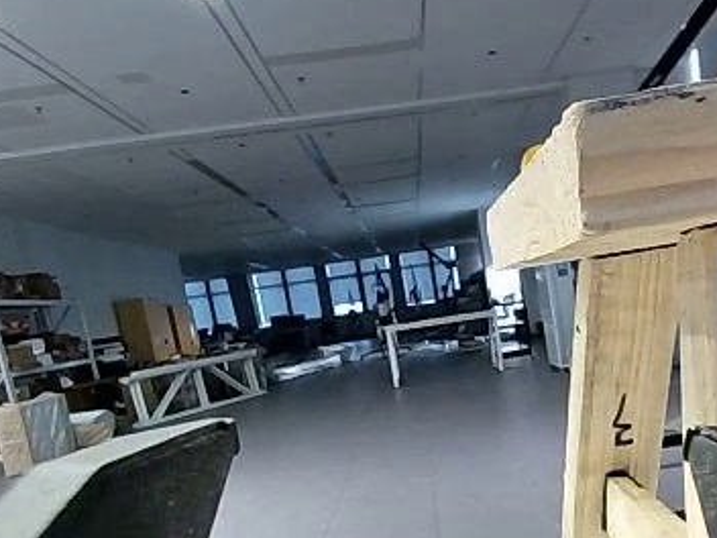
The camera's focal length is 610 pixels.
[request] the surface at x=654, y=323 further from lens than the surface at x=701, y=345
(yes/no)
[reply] yes
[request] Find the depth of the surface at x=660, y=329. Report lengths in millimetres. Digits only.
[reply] 218
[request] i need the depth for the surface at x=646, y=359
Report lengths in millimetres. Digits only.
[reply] 220
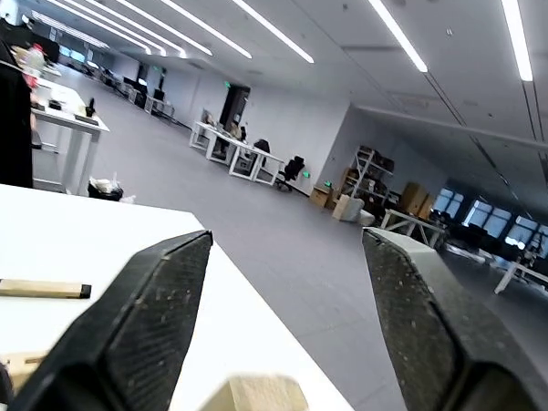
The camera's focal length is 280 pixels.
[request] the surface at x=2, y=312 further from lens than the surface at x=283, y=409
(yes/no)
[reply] yes
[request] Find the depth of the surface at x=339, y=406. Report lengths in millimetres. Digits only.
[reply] 416
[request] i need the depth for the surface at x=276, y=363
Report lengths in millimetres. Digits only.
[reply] 458
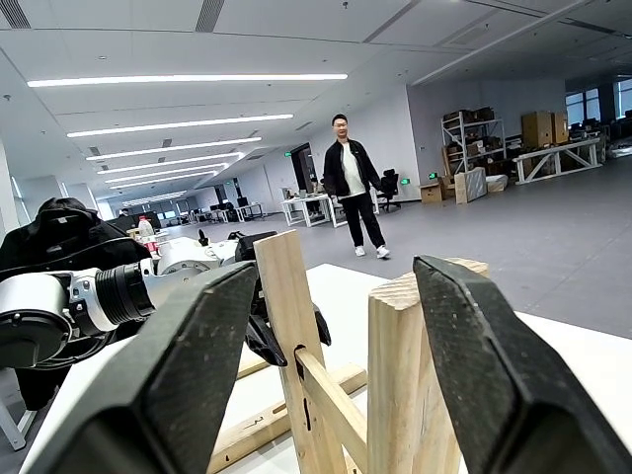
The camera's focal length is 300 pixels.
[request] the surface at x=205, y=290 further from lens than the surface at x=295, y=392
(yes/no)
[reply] no
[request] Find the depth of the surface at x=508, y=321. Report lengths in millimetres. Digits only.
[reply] 61
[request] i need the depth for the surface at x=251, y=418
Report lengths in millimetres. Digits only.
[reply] 349
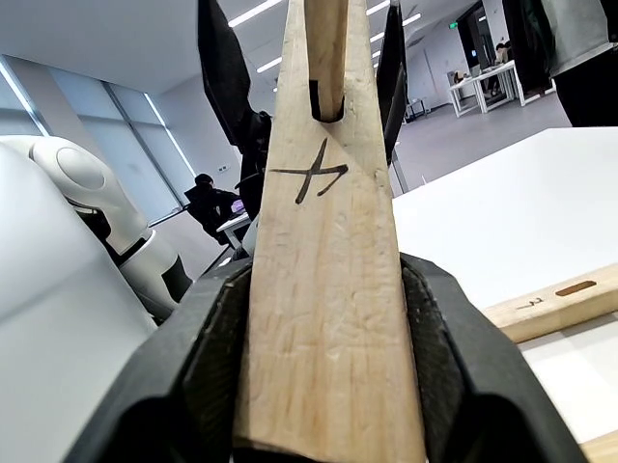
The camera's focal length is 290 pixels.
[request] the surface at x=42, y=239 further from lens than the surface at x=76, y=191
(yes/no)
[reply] no
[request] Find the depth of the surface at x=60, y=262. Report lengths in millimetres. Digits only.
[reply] 231
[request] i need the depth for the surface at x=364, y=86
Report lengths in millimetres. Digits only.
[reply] 109
